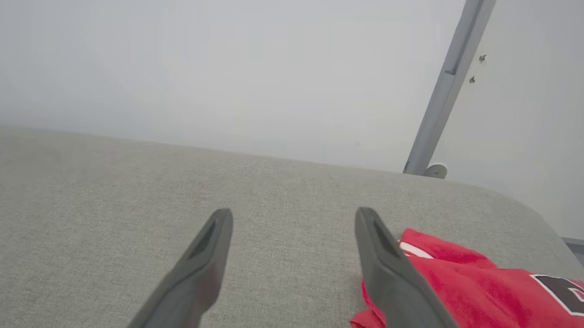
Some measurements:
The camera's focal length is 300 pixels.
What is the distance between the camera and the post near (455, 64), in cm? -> about 53.2 cm
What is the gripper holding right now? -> Nothing
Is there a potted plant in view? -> No, there is no potted plant in view.
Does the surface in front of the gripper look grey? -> Yes, the surface is grey.
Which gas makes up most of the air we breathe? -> Nitrogen makes up most of the air we breathe.
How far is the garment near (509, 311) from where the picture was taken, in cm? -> about 19.9 cm
